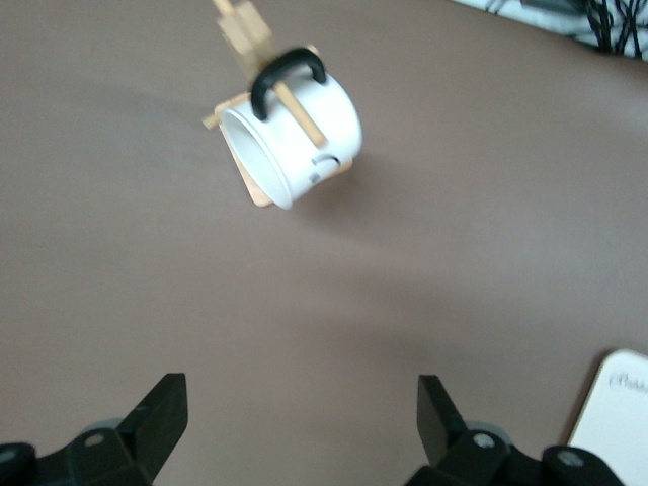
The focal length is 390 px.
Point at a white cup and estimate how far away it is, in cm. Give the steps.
Pixel: (275, 151)
Endpoints: (257, 79), (329, 175)
Apparent size = sqrt((329 - 257)**2 + (175 - 79)**2) = 120 px
True size ~ 9.5 cm
Depth = focal length * true size / apparent size = 390 * 9.5 / 120 = 30.9 cm
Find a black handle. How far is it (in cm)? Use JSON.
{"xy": [300, 56], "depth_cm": 27.5}
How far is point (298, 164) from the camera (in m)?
0.30
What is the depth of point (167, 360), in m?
0.60
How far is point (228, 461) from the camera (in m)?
0.61
